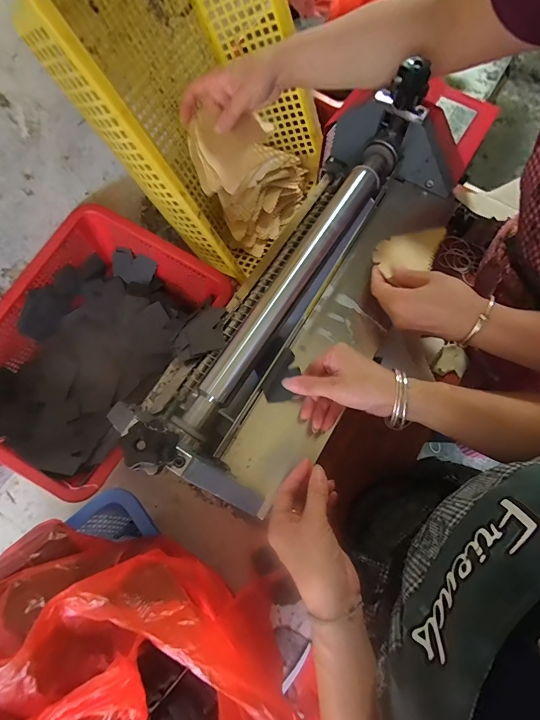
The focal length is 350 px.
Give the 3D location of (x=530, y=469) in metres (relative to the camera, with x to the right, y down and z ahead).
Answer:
(0.203, 0.085, 0.272)

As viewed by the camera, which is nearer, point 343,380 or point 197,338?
point 343,380

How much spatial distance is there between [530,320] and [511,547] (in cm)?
22.7

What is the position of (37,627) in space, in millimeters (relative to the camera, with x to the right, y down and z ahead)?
(-203, 234, 305)

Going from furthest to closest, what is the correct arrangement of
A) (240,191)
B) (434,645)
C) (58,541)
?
(240,191)
(58,541)
(434,645)

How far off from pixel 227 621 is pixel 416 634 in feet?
0.66

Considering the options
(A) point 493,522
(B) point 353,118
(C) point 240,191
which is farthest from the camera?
(C) point 240,191

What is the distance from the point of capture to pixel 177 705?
346 mm

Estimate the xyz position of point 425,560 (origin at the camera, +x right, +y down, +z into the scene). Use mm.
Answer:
(126, 162, 283)

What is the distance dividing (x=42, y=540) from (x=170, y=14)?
0.75 meters

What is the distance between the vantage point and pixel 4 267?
1.705 ft

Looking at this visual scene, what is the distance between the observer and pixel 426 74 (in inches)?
16.28

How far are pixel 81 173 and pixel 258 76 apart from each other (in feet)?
1.04

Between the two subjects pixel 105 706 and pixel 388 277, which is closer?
pixel 105 706

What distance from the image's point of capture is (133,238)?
59.3 cm

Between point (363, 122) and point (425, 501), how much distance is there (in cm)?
52.3

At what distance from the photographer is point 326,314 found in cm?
46.8

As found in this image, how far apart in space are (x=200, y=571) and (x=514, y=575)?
0.29 metres

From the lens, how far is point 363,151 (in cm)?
53.2

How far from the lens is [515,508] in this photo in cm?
22.8

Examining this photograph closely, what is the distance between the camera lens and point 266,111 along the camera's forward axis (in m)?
0.69

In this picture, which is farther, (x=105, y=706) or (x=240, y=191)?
(x=240, y=191)

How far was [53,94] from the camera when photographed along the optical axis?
473 mm
